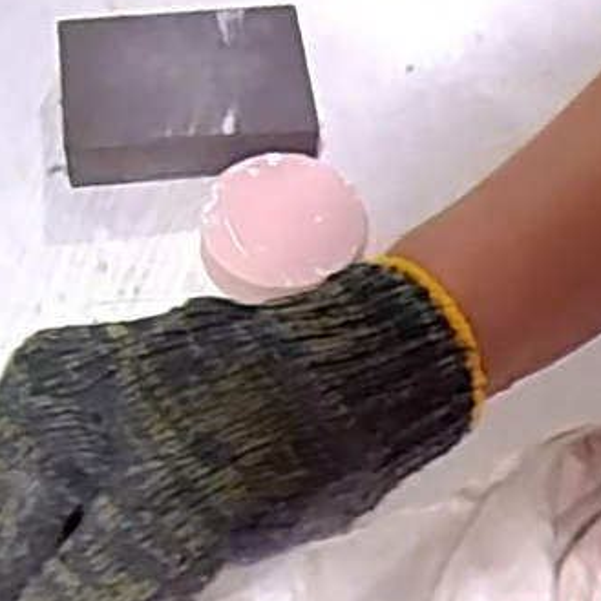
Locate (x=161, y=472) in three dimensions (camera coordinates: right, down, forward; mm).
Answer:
(-27, 34, 245)

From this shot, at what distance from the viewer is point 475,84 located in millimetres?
537

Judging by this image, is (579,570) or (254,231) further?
(254,231)

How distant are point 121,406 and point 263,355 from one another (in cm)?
3.1

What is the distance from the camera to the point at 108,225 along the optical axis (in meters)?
0.48

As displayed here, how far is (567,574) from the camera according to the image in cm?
34.3

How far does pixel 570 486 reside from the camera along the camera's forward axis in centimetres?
34.9

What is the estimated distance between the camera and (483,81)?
53.7cm

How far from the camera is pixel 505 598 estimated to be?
33.5 centimetres

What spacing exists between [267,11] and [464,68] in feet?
0.30

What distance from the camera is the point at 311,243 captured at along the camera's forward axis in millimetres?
458

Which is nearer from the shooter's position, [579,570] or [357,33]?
[579,570]

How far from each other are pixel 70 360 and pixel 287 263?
197 millimetres

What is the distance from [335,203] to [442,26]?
133 millimetres

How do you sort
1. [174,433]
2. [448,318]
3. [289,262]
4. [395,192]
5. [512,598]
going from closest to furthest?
[174,433], [448,318], [512,598], [289,262], [395,192]

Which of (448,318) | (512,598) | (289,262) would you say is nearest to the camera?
(448,318)

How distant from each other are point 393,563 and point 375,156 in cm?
19.9

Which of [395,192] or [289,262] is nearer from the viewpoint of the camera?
[289,262]

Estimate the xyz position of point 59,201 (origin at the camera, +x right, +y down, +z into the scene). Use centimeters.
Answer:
(-9.6, -3.9, 49.3)

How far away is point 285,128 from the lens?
1.585 feet

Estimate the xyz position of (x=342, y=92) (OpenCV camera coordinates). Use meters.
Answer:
(0.018, -0.089, 0.529)

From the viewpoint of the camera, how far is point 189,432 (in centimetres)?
24.9

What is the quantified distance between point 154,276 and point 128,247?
1.8 centimetres
